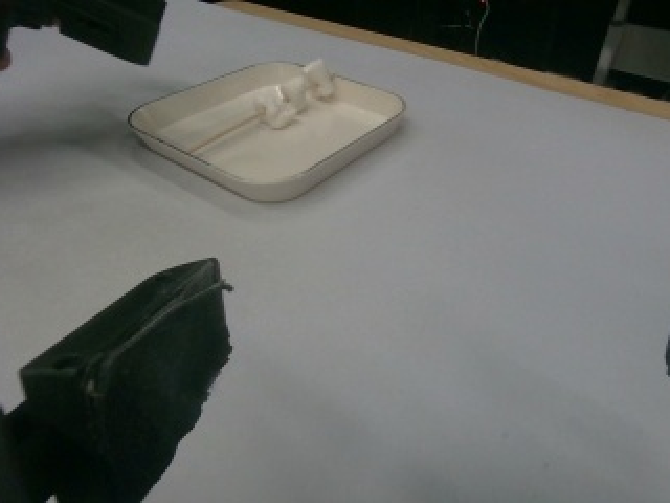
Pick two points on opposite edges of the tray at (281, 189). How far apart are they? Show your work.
Real size ≈ 15.7 cm
Edges: (180, 163), (386, 91)
Size in the image = √((386 - 180)² + (163 - 91)²) = 218 px
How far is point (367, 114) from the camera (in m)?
0.354
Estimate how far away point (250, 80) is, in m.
0.376
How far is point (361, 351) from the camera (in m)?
0.190
